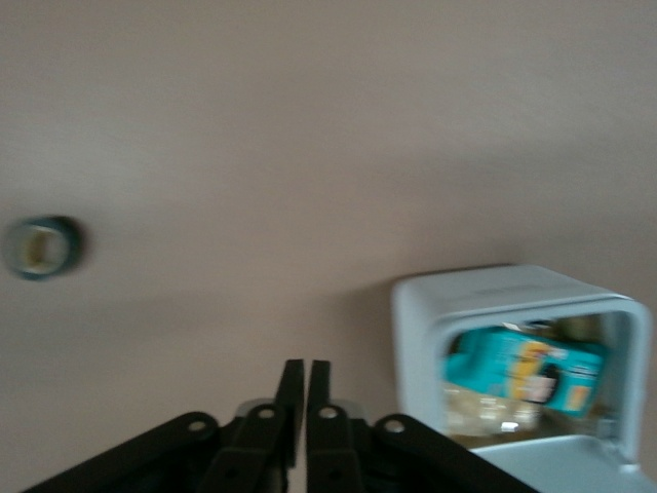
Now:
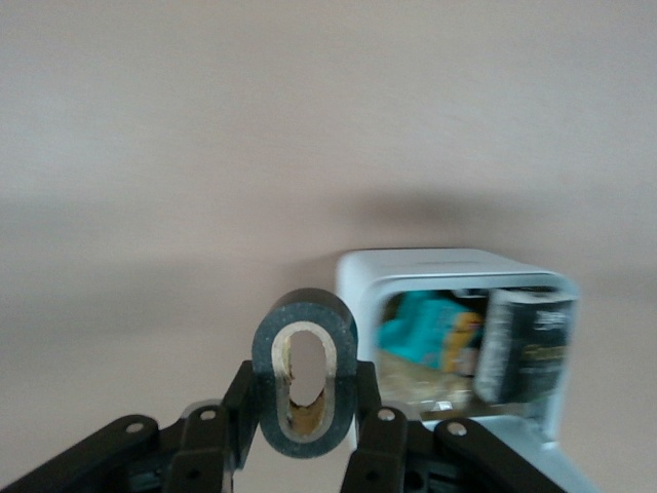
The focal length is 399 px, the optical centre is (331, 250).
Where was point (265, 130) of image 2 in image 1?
[311, 171]
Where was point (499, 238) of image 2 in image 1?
[553, 249]
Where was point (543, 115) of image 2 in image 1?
[591, 120]
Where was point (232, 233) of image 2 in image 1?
[288, 271]
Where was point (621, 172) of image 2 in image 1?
out of view
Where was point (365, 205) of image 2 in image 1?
[414, 232]
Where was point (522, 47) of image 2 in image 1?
[563, 54]
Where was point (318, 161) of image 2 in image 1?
[365, 194]
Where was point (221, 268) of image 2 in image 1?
[281, 305]
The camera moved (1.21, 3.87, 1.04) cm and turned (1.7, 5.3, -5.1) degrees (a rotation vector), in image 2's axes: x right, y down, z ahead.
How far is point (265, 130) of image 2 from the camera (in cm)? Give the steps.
Match in image 1: (311, 171)
Lens distortion: small
Corrected for the turn = (311, 171) rotated by (-1.7, -5.3, 5.1) degrees = (281, 180)
Parallax in y = 180 - 130 = 50 px
Pixels from centre = 180 - 250 = -70 px
Depth = (focal length * move down - pixels from centre * move ahead) / parallax = (399 * 3.87 - (-70) * 1.04) / 50 = (1544.13 - (-72.8)) / 50 = 1616.93 / 50 = 32.3 cm
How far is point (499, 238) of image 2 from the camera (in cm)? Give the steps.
Match in image 1: (553, 249)
Lens distortion: small
Corrected for the turn = (553, 249) rotated by (-1.7, -5.3, 5.1) degrees = (506, 278)
Parallax in y = 278 - 238 = 40 px
Pixels from centre = 278 - 250 = 28 px
Depth = (focal length * move down - pixels from centre * move ahead) / parallax = (399 * 3.87 - 28 * 1.04) / 40 = (1544.13 - 29.12) / 40 = 1515.01 / 40 = 37.9 cm
